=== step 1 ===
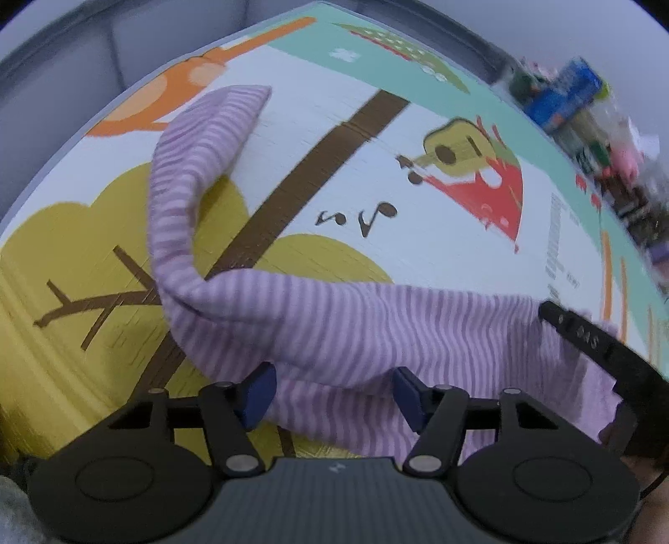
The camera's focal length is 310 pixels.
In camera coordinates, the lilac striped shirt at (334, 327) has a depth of one hundred fifty-two millimetres.
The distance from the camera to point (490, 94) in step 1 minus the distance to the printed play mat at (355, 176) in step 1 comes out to one hundred forty-one millimetres.
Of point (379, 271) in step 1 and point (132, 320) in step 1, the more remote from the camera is point (379, 271) in step 1.
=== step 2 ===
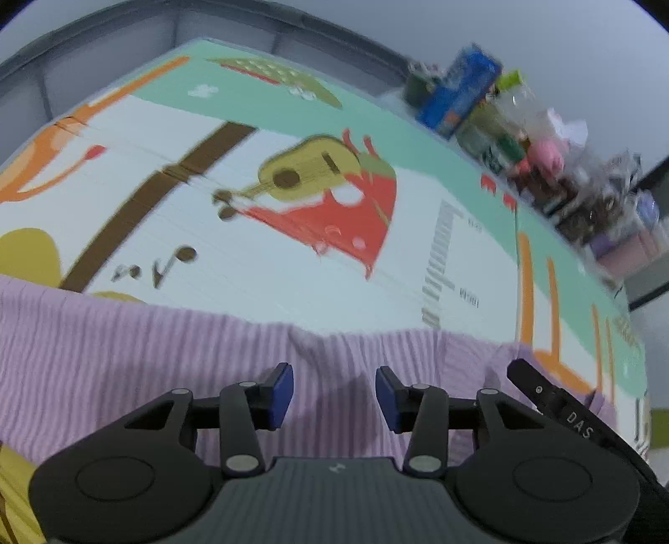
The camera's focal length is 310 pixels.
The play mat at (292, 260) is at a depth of two hundred twenty-five millimetres.
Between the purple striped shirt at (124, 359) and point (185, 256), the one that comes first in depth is the purple striped shirt at (124, 359).
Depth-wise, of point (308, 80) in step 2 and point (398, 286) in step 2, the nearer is point (398, 286) in step 2.
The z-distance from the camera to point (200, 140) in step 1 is one hundred forty-nine millimetres.
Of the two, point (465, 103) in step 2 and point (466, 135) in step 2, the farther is point (466, 135) in step 2.
